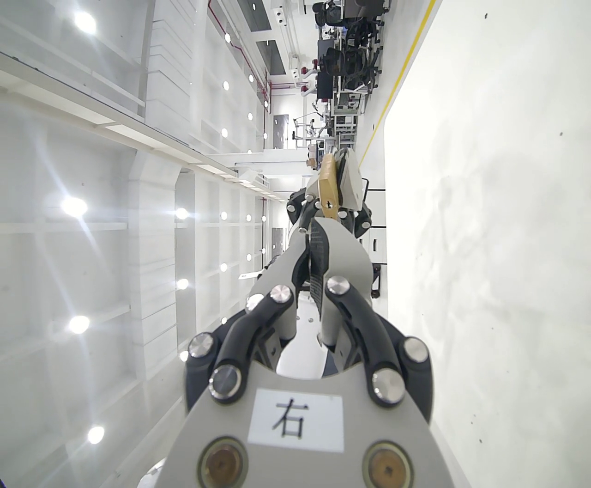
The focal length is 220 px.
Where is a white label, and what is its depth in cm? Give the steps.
Pixel: (286, 419)
Edges: (252, 416), (343, 424)
Size in the image = √((343 - 252)² + (424 - 416)²) = 91 px
True size ≈ 2.2 cm
Distance from the camera = focal length · true size / size in the image = 220 · 2.2 / 91 = 5.3 cm
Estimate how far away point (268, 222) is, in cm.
700.6
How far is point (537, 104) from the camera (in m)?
0.146
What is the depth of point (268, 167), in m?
5.590
